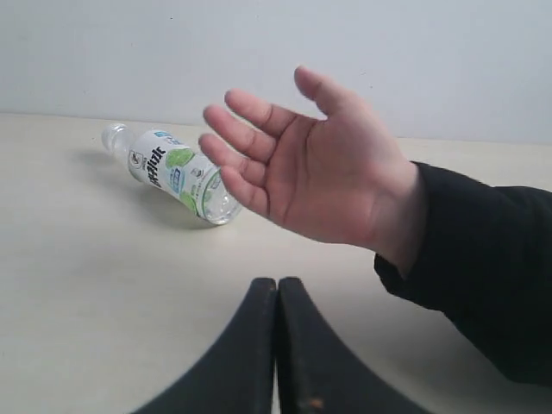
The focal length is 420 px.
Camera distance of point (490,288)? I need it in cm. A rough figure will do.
23
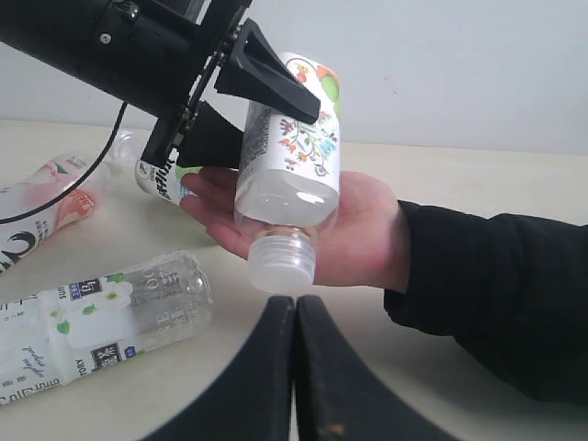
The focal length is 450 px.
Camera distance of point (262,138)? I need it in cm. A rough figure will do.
23
